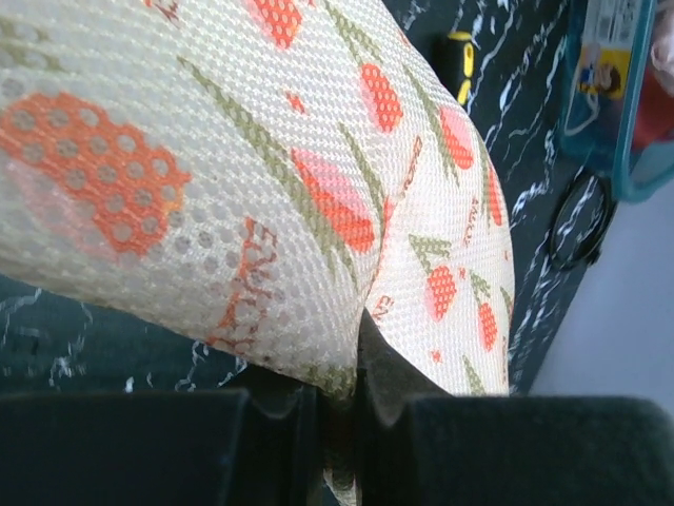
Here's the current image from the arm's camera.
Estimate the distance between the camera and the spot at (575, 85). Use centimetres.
Roughly 43.9 centimetres.

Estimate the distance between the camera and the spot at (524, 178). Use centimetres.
Roughly 47.9 centimetres.

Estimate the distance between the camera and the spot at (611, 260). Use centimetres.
Roughly 67.2 centimetres.

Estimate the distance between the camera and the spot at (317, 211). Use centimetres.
Roughly 10.1 centimetres.

